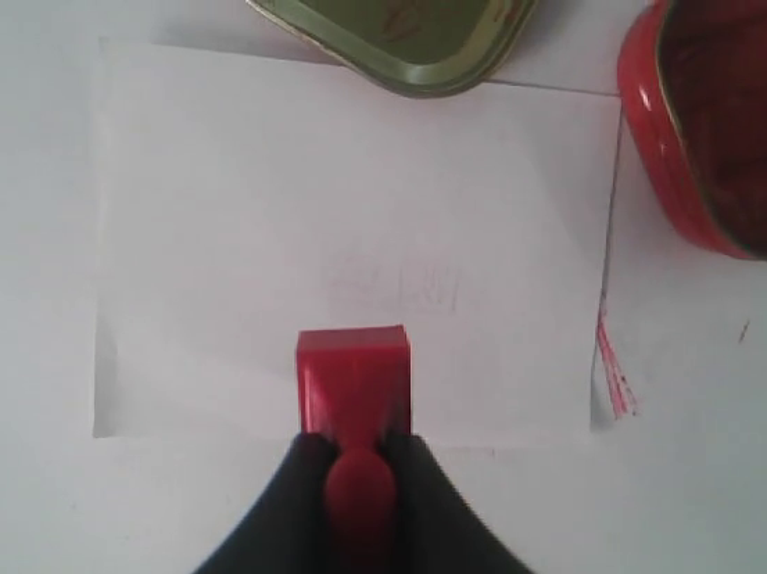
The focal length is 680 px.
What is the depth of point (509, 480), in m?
0.20
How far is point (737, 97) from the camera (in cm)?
19.2
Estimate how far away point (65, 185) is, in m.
0.18
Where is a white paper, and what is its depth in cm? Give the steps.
Pixel: (285, 197)
Endpoints: (103, 239), (602, 256)
Span in the image = √((602 - 103)² + (256 - 239)²) = 499 px
Real span ≈ 14.1 cm
Distance = focal length · real span / span in the image = 680 · 14.1 / 499 = 19.2 cm
